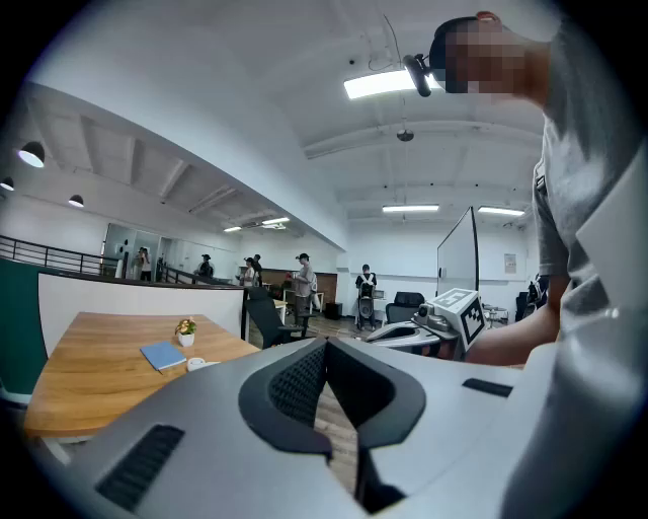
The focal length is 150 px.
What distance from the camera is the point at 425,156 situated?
87.03 inches

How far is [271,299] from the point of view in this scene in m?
1.884

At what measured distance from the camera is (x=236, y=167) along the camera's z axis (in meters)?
1.425

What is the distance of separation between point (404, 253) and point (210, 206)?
6744 millimetres

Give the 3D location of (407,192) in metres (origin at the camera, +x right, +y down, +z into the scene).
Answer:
(2.075, -1.699, 3.307)

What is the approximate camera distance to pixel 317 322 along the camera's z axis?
3.918 meters

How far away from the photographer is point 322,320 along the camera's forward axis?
13.486ft

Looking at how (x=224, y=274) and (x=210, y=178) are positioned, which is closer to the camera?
(x=210, y=178)

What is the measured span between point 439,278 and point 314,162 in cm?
295.2

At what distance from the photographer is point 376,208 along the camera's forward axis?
412.0cm

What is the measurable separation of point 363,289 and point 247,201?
439.5cm

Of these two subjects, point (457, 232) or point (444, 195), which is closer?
point (457, 232)

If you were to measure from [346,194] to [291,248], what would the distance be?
2883 mm

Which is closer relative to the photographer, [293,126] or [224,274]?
[293,126]

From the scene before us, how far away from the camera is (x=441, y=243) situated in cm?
154.5

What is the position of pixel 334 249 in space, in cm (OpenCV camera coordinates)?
(38.1, -37.1, 510.7)

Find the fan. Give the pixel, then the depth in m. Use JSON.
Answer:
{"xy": [197, 364], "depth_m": 0.434}

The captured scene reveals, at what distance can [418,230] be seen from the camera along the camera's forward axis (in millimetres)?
4104
